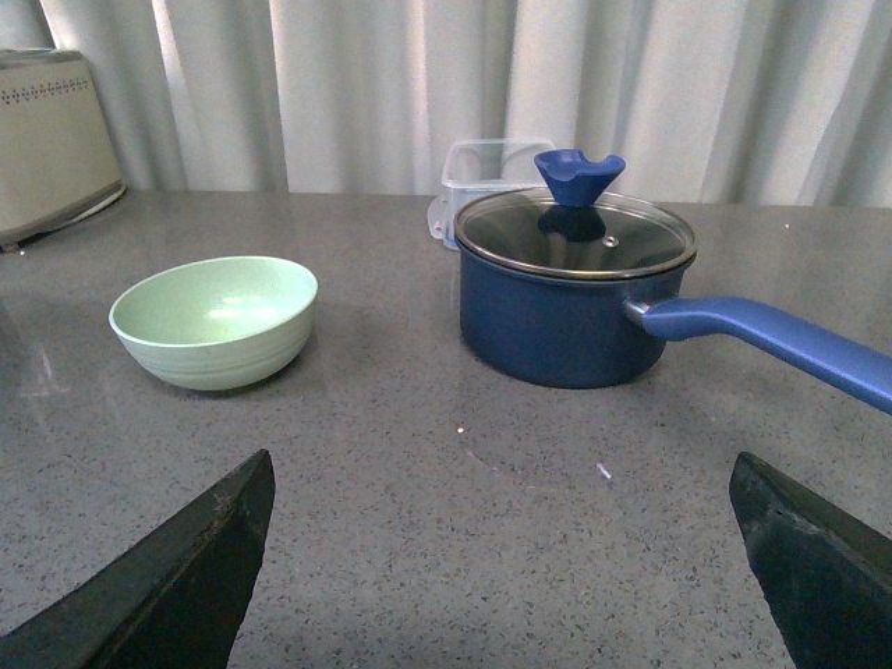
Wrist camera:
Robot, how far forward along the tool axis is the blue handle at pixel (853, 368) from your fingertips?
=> Along the gripper's pointing direction, the blue handle at pixel (853, 368) lies ahead of the fingertips by 12.5 centimeters.
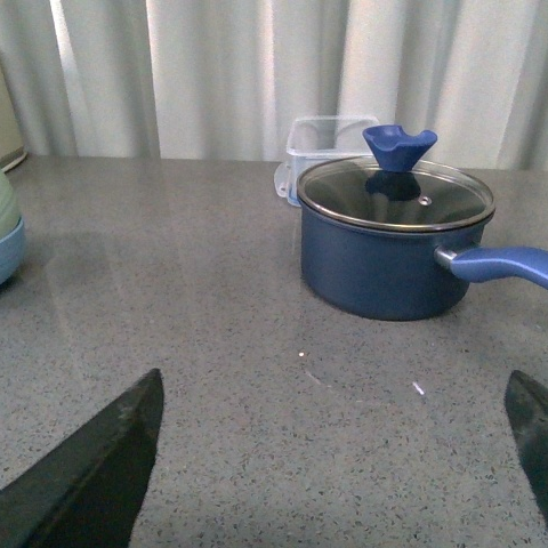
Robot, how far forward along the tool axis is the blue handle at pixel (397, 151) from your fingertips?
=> Along the gripper's pointing direction, the blue handle at pixel (397, 151) lies ahead of the fingertips by 29.4 centimeters.
